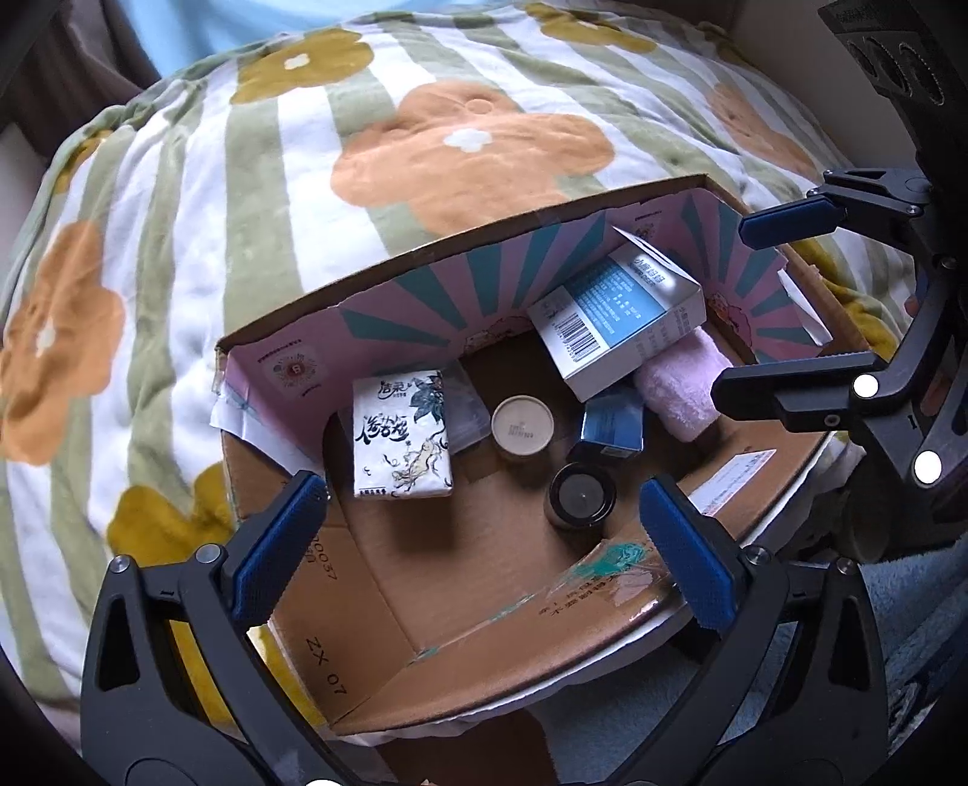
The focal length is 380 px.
- width across the beige round jar at [523, 424]: 0.037m
- sensor-to-open cardboard box at [424, 617] distance: 0.184m
- d(the black round jar at [579, 503], the striped flowered blanket at [302, 181]): 0.384m
- more distant of the pink fluffy cloth at [684, 387] / the beige round jar at [523, 424]: the beige round jar
